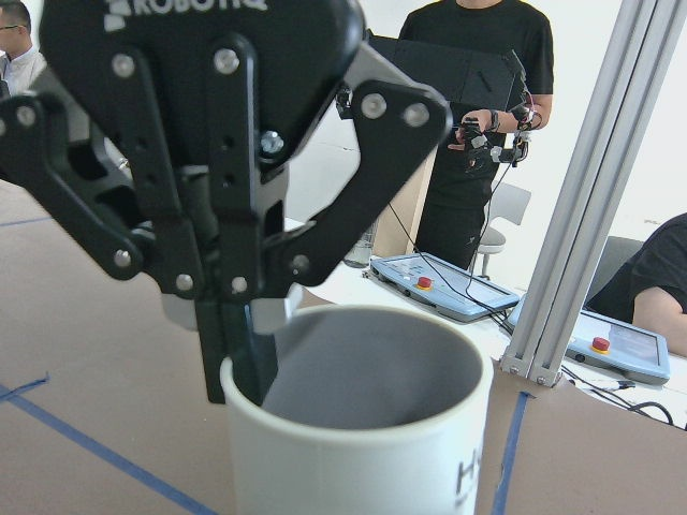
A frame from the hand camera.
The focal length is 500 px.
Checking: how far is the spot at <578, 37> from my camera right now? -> 2158 millimeters
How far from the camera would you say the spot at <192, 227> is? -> 148 millimeters
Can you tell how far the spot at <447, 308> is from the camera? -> 1019 millimeters
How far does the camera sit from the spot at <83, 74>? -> 133 millimeters
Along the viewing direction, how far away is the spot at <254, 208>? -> 140 millimeters
